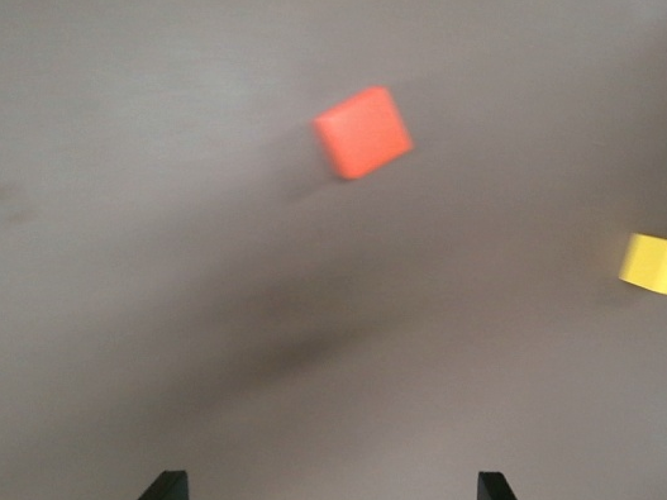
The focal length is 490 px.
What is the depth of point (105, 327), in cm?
39.0
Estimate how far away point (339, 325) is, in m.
0.44
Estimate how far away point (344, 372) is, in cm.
45.3
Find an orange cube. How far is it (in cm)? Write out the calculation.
Location: (363, 133)
Edges: (327, 151), (399, 114)
Size in the image = √((399 - 327)² + (151 - 114)²) = 81 px
True size ≈ 5.9 cm
Depth = focal length × true size / size in the image = 490 × 5.9 / 81 = 35.7 cm
